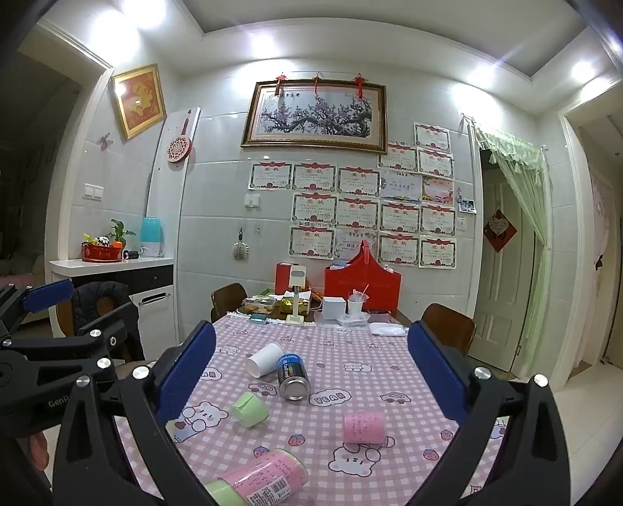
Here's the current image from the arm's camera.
Estimate how far from the lens point [503, 155] is. Report lengths in cm. No need to be exact. Write numbers in words. one hundred twenty-seven centimetres
Tell me how far into the scene point [278, 115] sits, measured from the camera. Report lengths in cm. No need to be exact. Write numbers in words. one hundred forty-four centimetres
Any idea how far point [492, 163] is from point [278, 115] (cm)? No need to be exact. Write numbers in words. one hundred fifty-nine centimetres
distance camera point [208, 215]
Report lengths in cm. No need to be exact. Write numbers in words. one hundred fifty-two centimetres
Straight-line distance, point [214, 254] to point [503, 155] (cm)? No need to be exact. Write numbers in words. two hundred twenty-five centimetres
How much distance separates the camera from point [492, 163] (cm)? No need to be exact. Write numbers in words. one hundred thirty centimetres
Quick one: depth of point [234, 259] (cm)? No need to be exact. Write numbers in words. one hundred fifty-one centimetres
